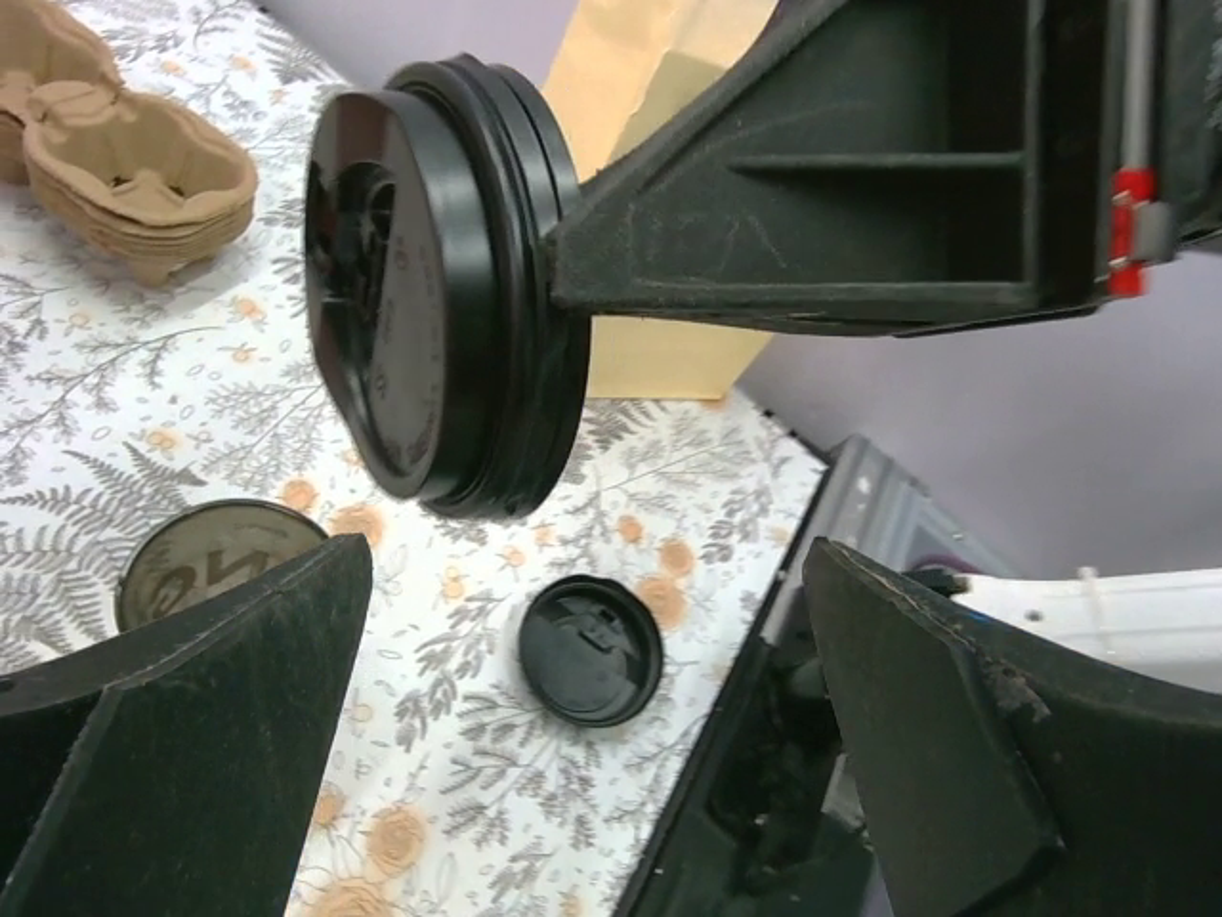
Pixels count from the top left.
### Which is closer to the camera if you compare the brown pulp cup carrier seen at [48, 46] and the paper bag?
paper bag

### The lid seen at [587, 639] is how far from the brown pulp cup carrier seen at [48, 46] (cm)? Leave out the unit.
50.0

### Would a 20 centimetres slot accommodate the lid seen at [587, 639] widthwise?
yes

